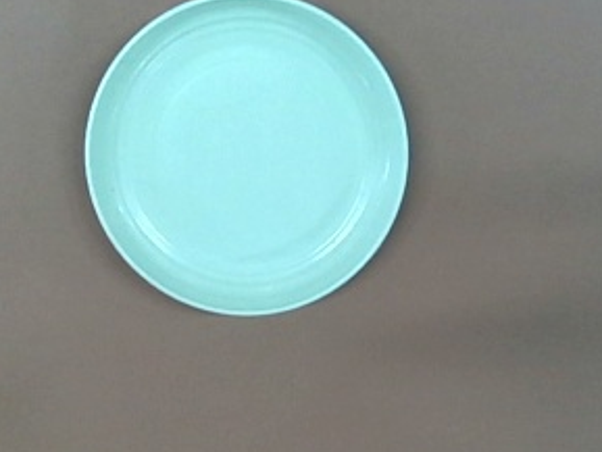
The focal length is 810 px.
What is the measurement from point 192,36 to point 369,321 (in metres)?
0.22

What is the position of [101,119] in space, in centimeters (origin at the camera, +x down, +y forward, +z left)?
(-6.4, 49.5, 12.2)

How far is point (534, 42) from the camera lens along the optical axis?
523mm

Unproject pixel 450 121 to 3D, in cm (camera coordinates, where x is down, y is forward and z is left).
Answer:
(-6.5, 53.0, -9.5)

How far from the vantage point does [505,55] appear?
20.60 inches

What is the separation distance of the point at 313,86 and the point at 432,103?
7.6 cm

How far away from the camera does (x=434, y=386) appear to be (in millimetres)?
571

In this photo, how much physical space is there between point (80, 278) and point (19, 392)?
0.322 feet

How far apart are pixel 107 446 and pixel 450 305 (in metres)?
0.27

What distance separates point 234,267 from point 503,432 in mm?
231

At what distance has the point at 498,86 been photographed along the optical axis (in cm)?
52.7

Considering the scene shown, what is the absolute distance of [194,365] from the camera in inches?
21.93

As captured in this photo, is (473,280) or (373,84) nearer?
(373,84)

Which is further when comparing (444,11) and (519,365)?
(519,365)

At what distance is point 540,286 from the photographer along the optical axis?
55.8 centimetres

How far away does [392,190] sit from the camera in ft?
1.69

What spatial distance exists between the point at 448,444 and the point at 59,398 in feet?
0.93

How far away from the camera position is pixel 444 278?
553 millimetres

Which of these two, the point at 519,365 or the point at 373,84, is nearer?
the point at 373,84

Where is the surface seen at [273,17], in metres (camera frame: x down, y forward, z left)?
(-0.124, 0.498, 0.017)

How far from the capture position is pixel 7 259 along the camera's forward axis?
53.3cm
